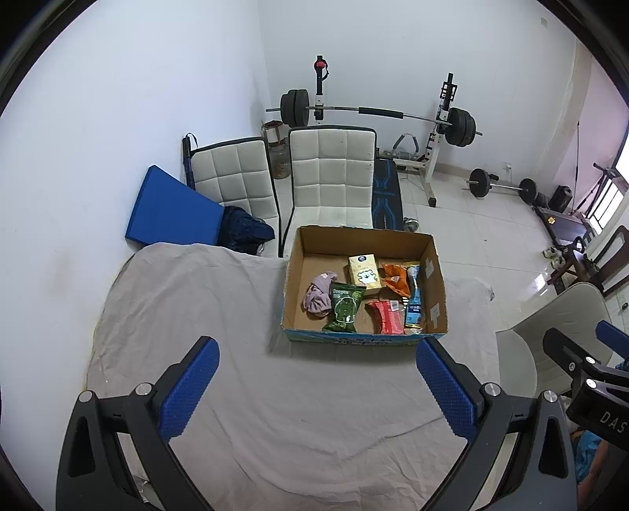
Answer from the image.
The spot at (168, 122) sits 73.0cm from the camera.
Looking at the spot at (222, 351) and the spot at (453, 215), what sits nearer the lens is the spot at (222, 351).
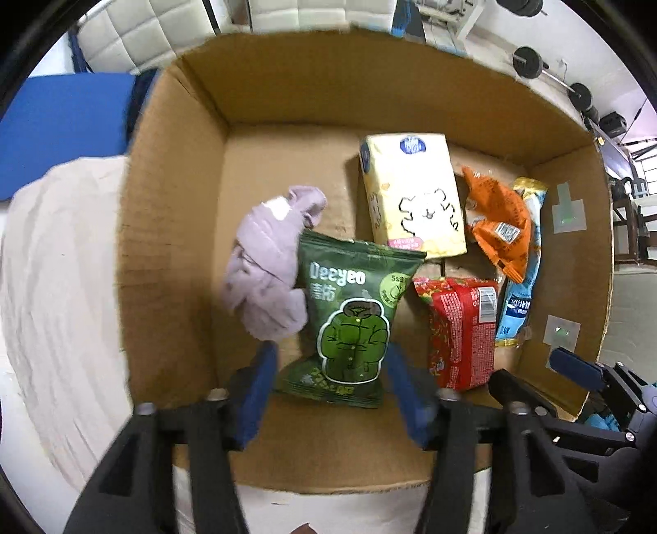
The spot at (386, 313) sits 15.7cm from the camera.
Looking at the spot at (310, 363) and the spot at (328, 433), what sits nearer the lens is the spot at (328, 433).
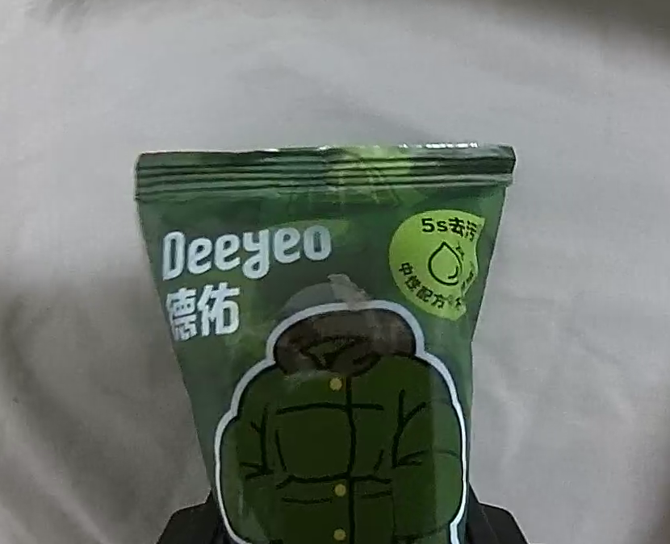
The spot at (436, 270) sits 7.9cm from the camera.
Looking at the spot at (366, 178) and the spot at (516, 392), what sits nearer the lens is the spot at (366, 178).
